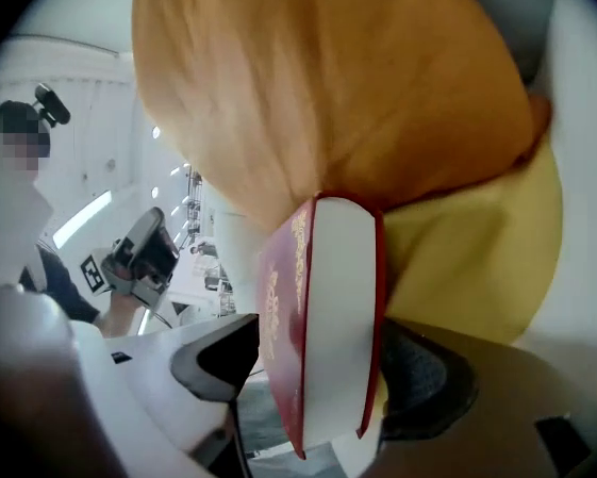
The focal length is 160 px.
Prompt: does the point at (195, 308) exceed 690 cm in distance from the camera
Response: no

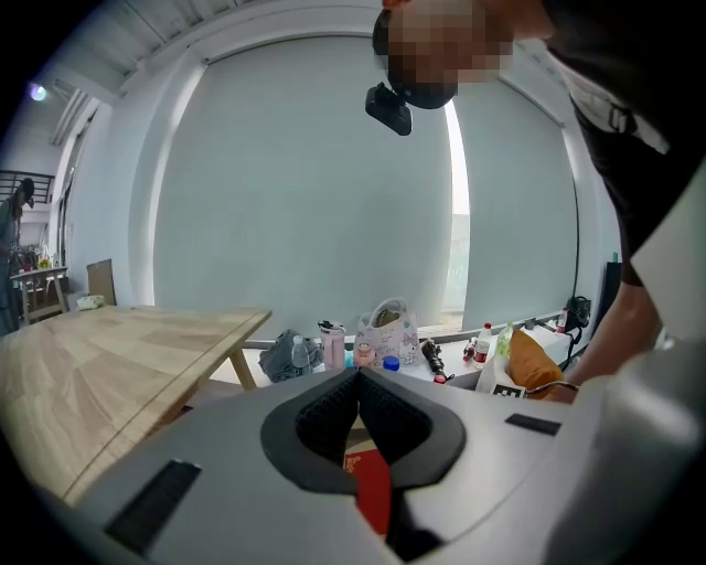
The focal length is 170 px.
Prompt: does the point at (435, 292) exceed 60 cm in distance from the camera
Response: yes

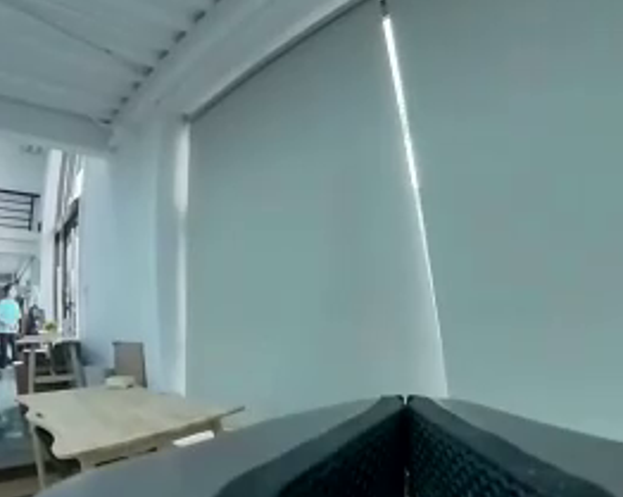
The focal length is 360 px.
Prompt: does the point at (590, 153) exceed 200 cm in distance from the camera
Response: no

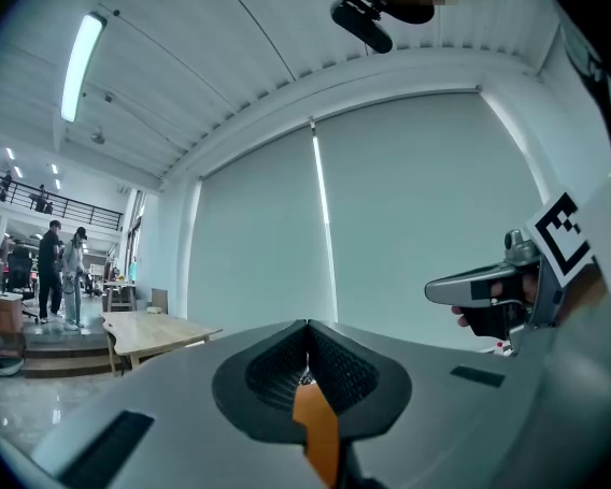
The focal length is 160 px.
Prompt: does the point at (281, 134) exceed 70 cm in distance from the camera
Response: yes

